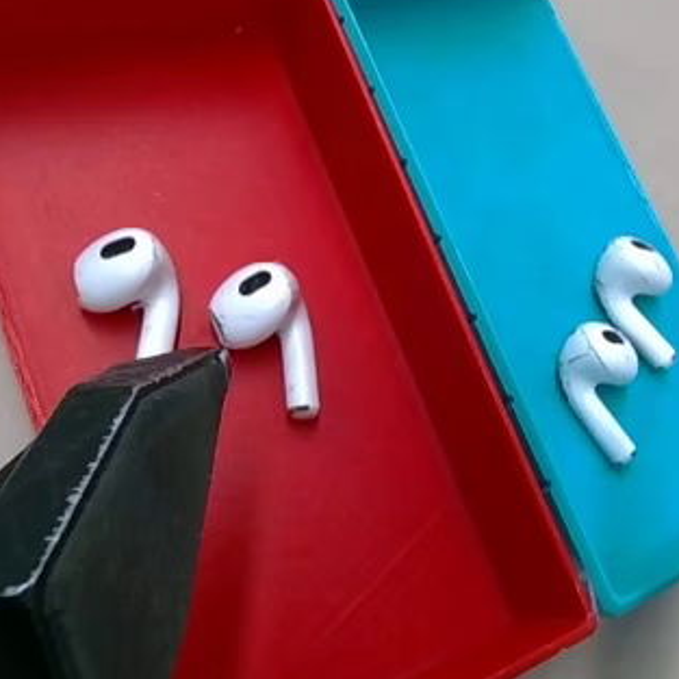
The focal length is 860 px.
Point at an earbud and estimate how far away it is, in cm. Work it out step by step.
Pixel: (126, 267)
Opposite edges: (82, 306), (177, 282)
Size in pixels = √((177 - 82)² + (306 - 282)²) = 98 px
Real size ≈ 1.7 cm
Depth = focal length × real size / size in pixels = 860 × 1.7 / 98 = 14.9 cm
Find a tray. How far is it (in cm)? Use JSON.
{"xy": [159, 81], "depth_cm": 17.8}
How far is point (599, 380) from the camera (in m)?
0.18
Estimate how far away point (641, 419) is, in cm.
18.7
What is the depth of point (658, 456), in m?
0.18
